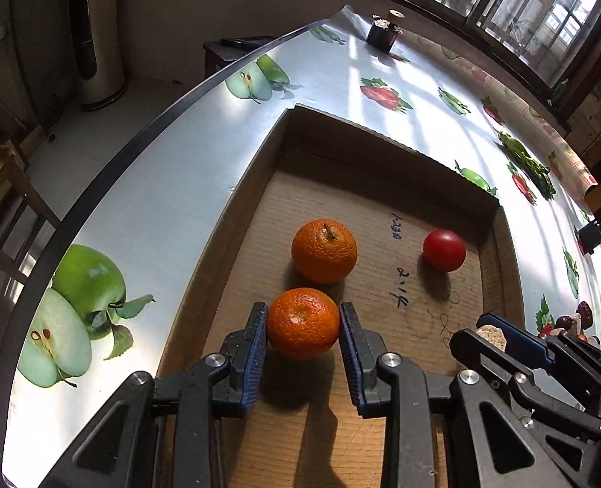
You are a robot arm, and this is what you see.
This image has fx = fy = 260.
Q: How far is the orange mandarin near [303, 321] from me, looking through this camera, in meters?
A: The depth is 0.107 m.
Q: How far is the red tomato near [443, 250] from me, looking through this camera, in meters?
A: The depth is 0.156 m.
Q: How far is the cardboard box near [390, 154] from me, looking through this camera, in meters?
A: The depth is 0.183 m.
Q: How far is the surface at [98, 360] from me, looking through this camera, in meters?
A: The depth is 0.099 m.
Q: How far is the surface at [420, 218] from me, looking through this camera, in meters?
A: The depth is 0.195 m.
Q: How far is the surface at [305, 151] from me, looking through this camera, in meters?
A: The depth is 0.197 m.
